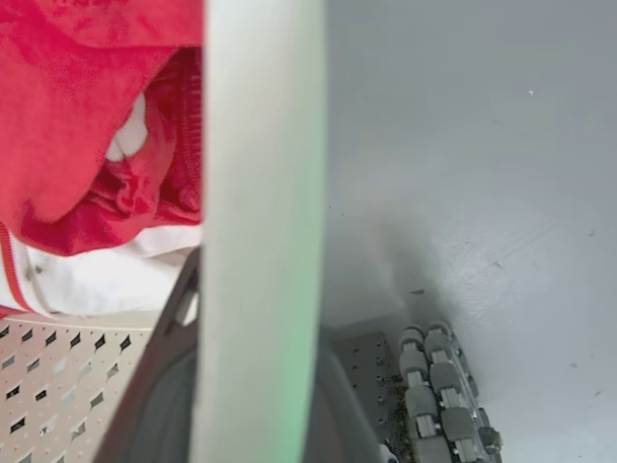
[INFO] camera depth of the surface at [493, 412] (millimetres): 531
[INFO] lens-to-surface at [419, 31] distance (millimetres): 407
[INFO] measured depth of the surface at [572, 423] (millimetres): 526
